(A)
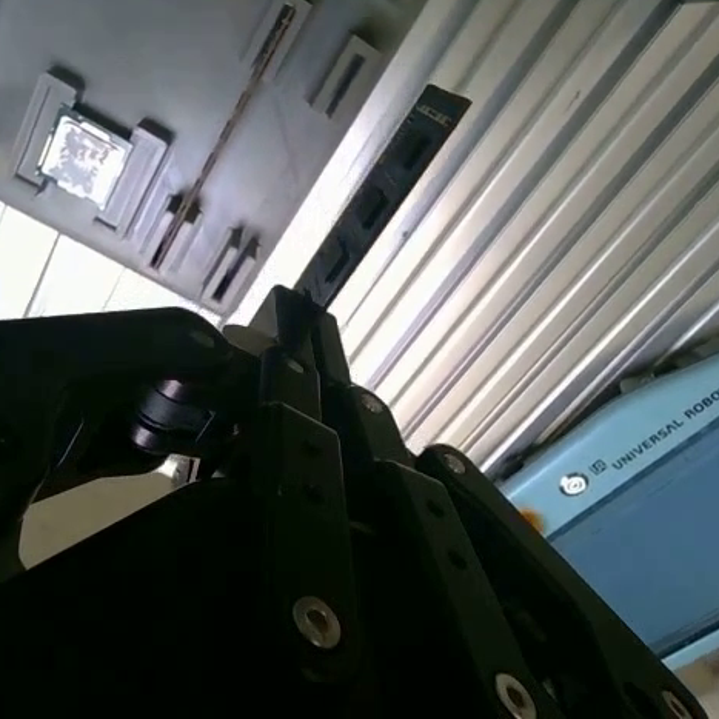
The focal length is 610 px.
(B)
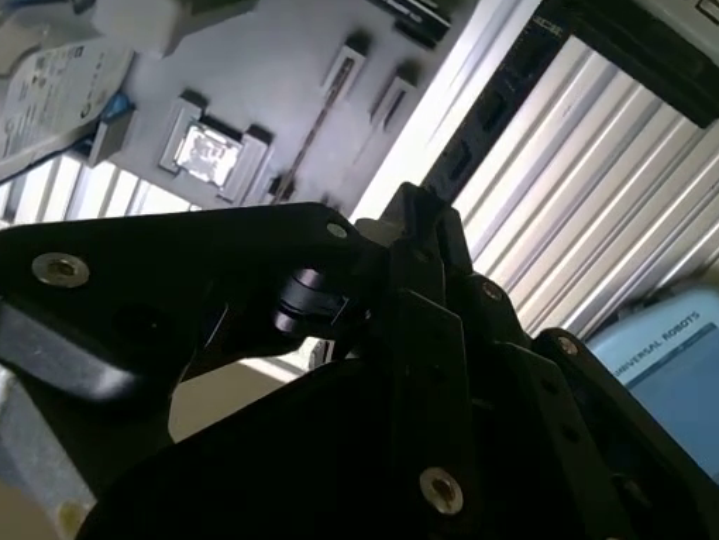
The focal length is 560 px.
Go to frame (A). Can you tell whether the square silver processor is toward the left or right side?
left
